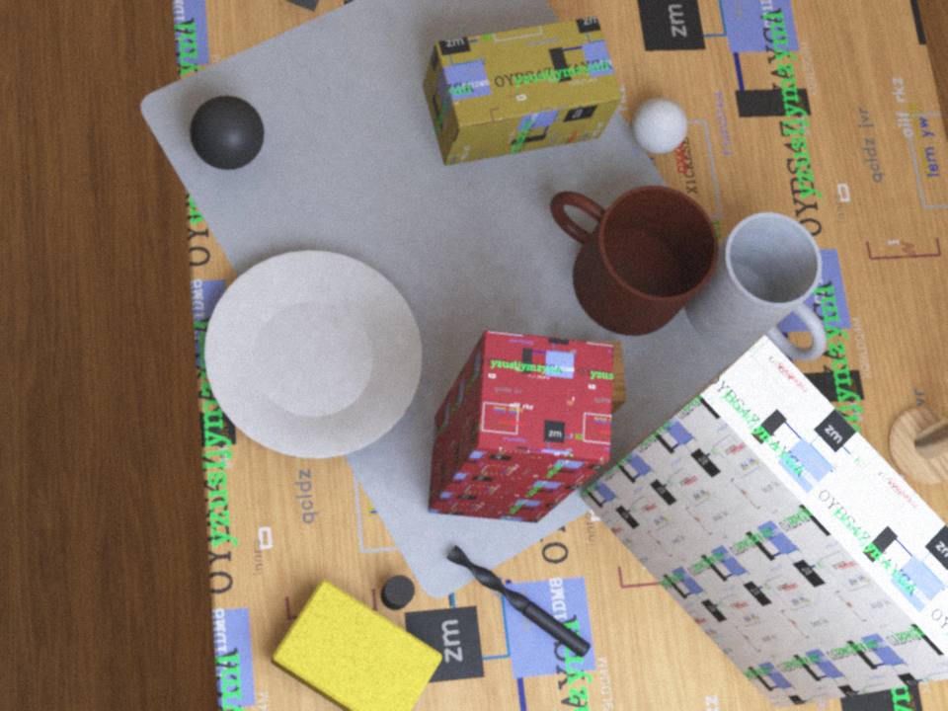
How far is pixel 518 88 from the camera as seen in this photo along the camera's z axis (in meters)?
1.06

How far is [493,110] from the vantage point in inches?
41.55

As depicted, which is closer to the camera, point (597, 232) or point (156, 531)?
point (597, 232)

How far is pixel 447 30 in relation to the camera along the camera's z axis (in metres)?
1.15

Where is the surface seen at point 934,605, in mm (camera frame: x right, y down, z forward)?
(239, 130, 786)

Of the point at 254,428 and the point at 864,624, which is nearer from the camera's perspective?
the point at 864,624

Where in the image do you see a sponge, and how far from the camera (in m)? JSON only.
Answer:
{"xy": [355, 655], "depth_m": 0.969}

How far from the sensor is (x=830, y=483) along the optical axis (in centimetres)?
79.6

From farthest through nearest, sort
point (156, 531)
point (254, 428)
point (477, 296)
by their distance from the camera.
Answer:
point (156, 531) → point (477, 296) → point (254, 428)

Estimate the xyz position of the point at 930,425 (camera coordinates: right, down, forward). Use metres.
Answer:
(0.336, 0.051, 1.112)

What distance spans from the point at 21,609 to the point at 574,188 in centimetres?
96.1

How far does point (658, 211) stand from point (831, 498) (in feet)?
1.13

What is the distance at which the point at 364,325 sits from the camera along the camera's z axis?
1063 mm

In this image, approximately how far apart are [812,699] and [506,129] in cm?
44.1

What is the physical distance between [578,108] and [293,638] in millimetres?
417

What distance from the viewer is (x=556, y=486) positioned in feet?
3.06

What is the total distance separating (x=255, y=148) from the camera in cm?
105.5

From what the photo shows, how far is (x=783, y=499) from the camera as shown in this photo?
2.644 ft

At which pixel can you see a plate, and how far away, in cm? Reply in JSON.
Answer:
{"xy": [313, 354], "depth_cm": 105.2}
